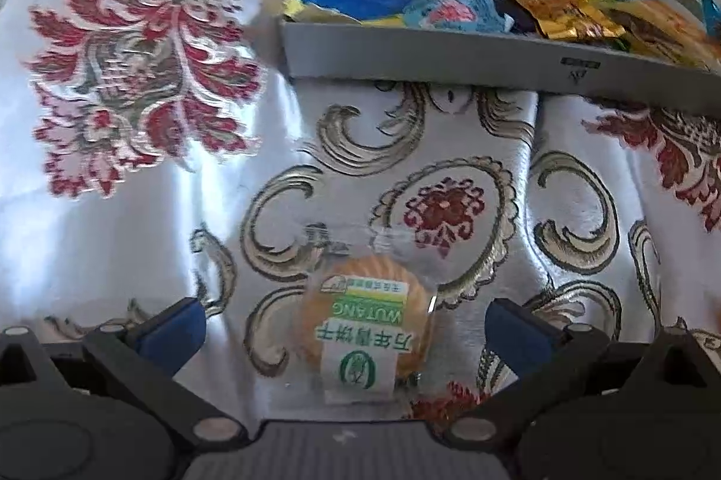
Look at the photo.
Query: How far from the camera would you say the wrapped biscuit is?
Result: Approximately 5.7 inches
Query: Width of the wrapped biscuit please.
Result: Approximately 1.8 inches
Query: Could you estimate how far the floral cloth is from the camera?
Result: Approximately 7.0 inches
